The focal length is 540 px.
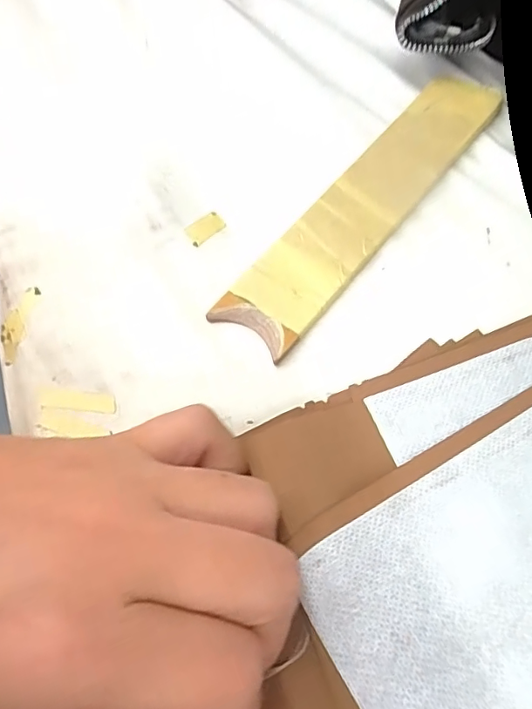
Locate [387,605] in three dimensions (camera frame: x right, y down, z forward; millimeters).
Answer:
(33, 69, 147)

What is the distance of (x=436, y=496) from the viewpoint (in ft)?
0.547

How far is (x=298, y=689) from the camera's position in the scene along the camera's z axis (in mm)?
151

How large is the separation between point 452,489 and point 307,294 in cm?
8.6

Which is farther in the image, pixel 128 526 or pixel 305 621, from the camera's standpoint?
pixel 305 621

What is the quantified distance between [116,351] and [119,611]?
106mm

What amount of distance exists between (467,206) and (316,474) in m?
0.136

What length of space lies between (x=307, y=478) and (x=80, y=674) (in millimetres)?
82

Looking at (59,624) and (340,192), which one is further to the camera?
(340,192)

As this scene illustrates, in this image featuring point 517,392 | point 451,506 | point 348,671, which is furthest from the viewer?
point 517,392

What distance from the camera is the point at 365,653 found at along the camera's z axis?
140 millimetres

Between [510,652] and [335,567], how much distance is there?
51mm

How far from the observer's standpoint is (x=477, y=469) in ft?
0.567

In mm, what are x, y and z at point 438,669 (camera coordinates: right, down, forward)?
(45, 82, 140)

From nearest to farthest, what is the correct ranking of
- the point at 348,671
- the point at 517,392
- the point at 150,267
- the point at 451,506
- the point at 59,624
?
1. the point at 59,624
2. the point at 348,671
3. the point at 451,506
4. the point at 517,392
5. the point at 150,267

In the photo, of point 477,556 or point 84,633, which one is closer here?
point 84,633

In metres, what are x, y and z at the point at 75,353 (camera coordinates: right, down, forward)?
(-0.071, 0.000, 0.199)

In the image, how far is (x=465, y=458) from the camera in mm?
174

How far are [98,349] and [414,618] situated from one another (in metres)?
0.138

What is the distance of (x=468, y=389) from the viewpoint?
0.188m

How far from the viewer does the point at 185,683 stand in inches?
4.54

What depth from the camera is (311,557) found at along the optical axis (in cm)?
15.5

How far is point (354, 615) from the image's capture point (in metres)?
0.145
